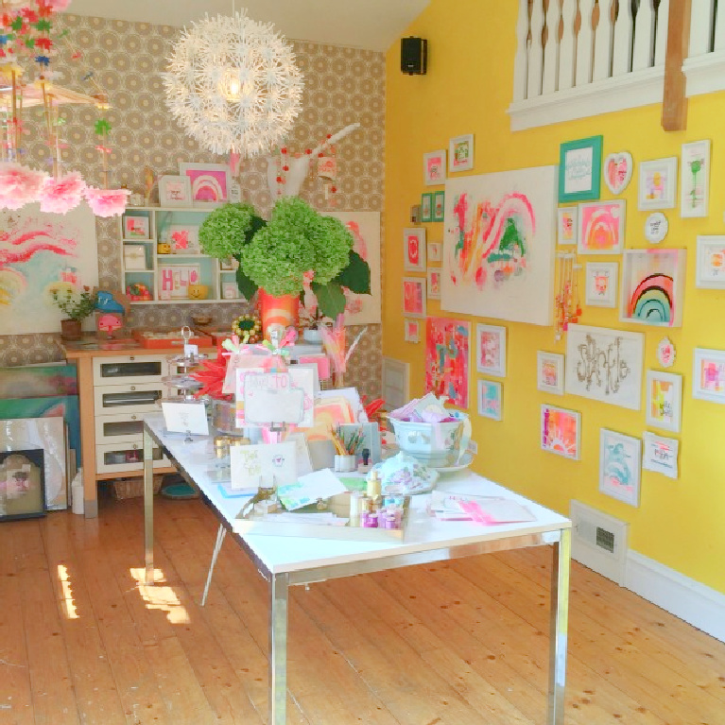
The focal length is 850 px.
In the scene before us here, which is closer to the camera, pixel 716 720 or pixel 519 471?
pixel 716 720

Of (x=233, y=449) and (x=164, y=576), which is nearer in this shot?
(x=233, y=449)

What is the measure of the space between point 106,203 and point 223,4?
3.24m

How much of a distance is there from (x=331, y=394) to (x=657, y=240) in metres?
1.70

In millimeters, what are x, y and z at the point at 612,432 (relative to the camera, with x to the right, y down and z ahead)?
(1164, 326, 3957)

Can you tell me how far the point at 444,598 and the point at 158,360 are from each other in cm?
225

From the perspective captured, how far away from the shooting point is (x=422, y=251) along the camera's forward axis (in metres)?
5.60

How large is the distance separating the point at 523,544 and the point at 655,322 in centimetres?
168

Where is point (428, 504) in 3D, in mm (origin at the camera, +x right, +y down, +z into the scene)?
(190, 407, 2432)

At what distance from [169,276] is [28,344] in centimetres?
96

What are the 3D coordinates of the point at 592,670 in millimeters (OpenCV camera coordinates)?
(855, 1147, 3156)

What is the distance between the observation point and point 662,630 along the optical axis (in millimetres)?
3498

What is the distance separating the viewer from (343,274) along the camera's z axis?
3.07 m

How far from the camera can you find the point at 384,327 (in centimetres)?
622

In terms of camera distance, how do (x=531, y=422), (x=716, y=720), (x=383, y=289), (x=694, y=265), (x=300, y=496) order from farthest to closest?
(x=383, y=289) > (x=531, y=422) > (x=694, y=265) > (x=716, y=720) > (x=300, y=496)

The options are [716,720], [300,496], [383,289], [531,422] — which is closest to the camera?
[300,496]

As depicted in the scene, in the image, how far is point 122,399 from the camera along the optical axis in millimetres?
4965

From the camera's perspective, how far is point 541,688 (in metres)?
3.03

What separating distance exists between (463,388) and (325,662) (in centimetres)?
231

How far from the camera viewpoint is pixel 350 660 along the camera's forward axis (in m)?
3.23

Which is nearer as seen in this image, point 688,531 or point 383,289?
point 688,531

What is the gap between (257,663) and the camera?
126 inches

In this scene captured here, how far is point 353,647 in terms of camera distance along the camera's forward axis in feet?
10.9
